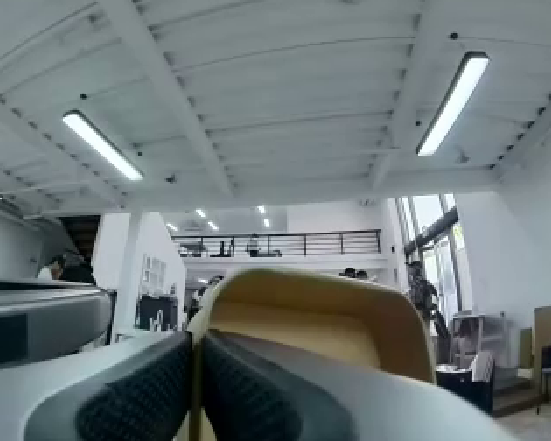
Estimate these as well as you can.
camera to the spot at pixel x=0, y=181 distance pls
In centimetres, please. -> 306.5 cm or so.
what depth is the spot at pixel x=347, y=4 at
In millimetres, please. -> That's 1604 mm.
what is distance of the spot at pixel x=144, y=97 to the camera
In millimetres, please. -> 2175 mm from the camera.
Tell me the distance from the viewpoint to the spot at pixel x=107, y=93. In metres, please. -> About 2.036 m.
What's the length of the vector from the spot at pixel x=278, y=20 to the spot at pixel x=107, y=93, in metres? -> approx 1.734 m
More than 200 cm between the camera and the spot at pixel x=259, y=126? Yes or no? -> Yes
